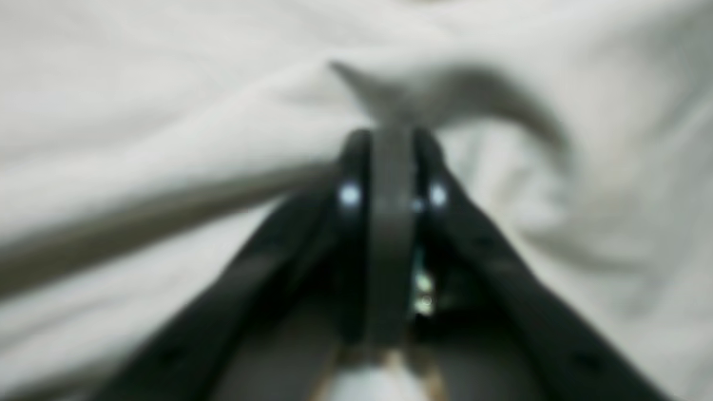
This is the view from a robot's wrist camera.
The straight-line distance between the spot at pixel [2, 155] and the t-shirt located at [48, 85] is 1.6 cm.
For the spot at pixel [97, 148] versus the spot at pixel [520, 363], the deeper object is the spot at pixel [97, 148].
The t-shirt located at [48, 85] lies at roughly 10.6 cm from the camera.
